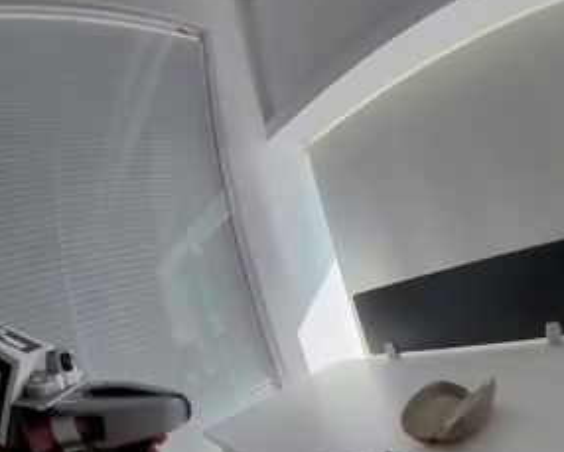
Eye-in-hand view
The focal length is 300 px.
- How far into the scene is pixel (533, 405), counting from the camera, in centimetres? Roughly is fine.
= 29
- How far into the scene is pixel (259, 326), counting from the camera, in centimetres? Roughly is fine.
= 109
- How far into the scene is pixel (336, 206), counting from the camera, in centimetres? Roughly is fine.
= 131
- How far into the scene is pixel (312, 243), counting from the camera, in centimetres? Roughly is fine.
= 133
- How far into the scene is pixel (549, 137), counting from the camera, in centimetres? Roughly is fine.
= 64
- How far into the scene is pixel (529, 81), counting from the camera, in centimetres? Roughly is fine.
= 69
- What's the camera's distance to pixel (405, 376), in centimetres? Roughly is fine.
= 67
